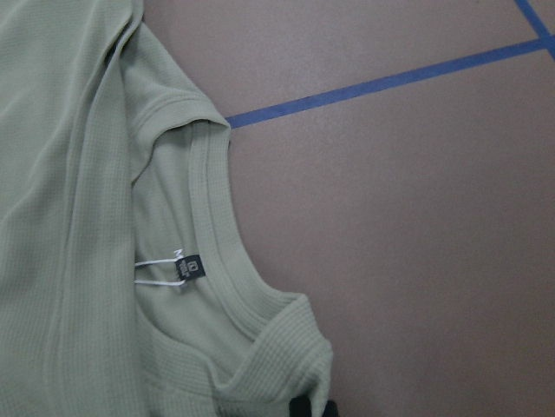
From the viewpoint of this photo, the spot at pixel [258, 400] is 18 cm away.
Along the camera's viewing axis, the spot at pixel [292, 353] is 17 cm out.
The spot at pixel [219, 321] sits 22 cm from the camera.
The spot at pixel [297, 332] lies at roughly 17 cm from the camera.
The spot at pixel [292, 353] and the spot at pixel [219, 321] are 6 cm apart.
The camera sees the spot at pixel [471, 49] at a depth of 30 cm.
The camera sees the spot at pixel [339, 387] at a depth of 21 cm.
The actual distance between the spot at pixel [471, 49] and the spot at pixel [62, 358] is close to 34 cm.
